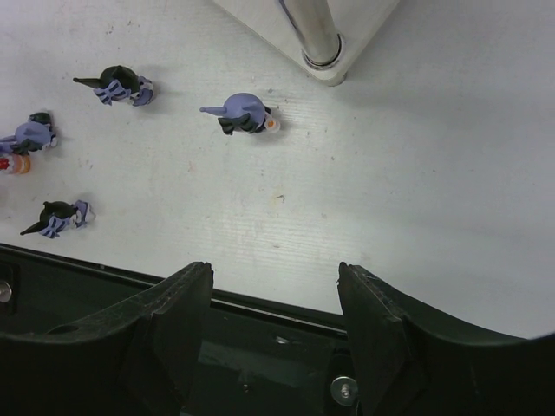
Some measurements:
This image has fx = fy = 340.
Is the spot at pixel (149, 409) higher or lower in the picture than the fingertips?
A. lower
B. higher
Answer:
A
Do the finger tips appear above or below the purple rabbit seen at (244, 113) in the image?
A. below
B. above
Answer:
A
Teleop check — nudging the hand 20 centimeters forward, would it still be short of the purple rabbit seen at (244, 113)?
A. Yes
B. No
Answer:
B
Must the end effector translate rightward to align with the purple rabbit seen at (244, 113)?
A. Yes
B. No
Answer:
B
